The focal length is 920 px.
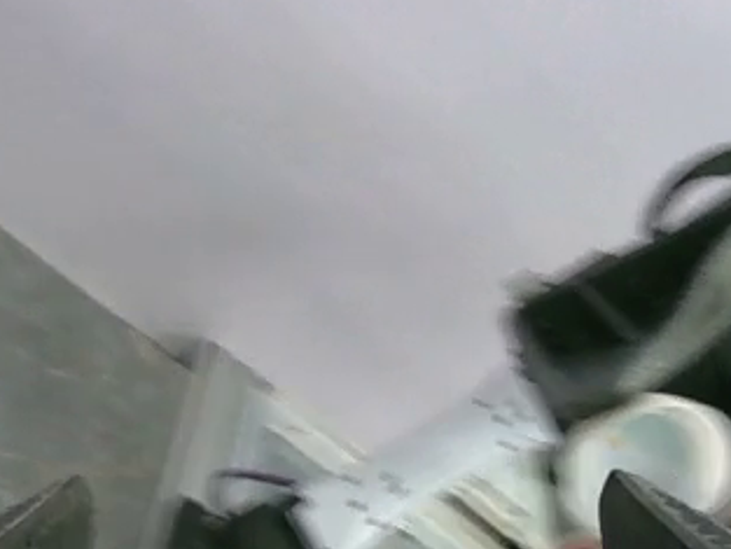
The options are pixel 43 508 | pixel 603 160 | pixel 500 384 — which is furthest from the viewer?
pixel 603 160

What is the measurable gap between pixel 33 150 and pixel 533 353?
0.656m

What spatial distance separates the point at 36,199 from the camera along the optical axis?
83.1 cm

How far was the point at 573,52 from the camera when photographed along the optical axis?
75.5 cm

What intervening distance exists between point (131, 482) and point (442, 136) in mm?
390

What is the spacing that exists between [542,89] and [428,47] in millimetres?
102

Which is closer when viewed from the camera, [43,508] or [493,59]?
[43,508]

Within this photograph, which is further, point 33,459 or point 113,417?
point 113,417

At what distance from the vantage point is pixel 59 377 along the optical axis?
74.3cm

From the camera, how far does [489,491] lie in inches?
44.48

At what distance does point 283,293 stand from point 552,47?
333 mm

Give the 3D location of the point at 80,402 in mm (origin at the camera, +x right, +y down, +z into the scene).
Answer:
(-235, 106, 744)

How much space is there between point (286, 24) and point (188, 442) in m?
0.366

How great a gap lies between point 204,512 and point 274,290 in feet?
0.756

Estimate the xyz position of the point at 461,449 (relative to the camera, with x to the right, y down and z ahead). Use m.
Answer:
(0.067, 0.123, 0.633)

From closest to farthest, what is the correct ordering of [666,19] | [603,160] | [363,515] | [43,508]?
[43,508], [363,515], [666,19], [603,160]

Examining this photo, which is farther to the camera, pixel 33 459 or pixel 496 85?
pixel 496 85

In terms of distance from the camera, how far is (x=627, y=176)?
817 mm

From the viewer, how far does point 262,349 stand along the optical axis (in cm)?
93.5

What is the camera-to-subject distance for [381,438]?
1.000 m

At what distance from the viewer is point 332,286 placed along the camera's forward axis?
2.919ft

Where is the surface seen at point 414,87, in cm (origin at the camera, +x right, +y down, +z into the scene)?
(4.0, -15.2, 77.4)

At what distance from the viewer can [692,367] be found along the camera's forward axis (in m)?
0.267
